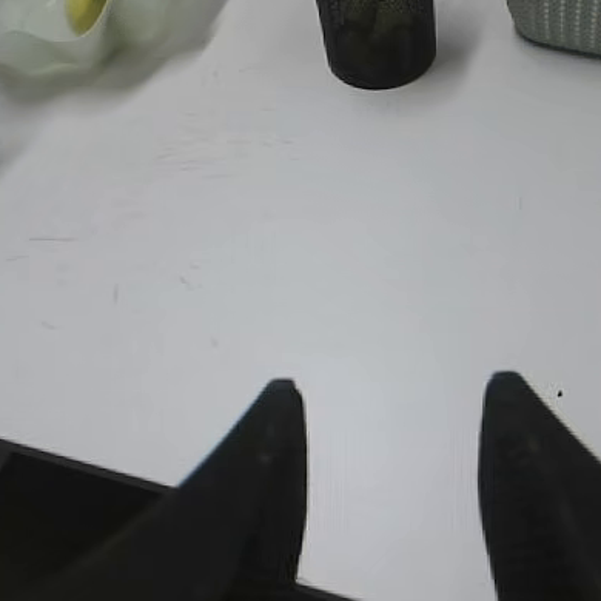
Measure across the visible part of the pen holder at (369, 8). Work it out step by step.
Actual size: about 7.2 cm
Edges: (319, 16), (433, 9)
Size in the image = sqrt((433 - 319)^2 + (16 - 9)^2) = 114 px
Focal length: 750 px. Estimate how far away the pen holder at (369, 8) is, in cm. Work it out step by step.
Depth = focal length * actual size / size in the image = 750 * 7.2 / 114 = 47.4 cm
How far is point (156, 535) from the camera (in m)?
0.076
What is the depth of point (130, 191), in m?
0.462
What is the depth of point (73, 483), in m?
0.396
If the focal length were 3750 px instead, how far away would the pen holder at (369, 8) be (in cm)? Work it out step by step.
Depth = focal length * actual size / size in the image = 3750 * 7.2 / 114 = 236.8 cm
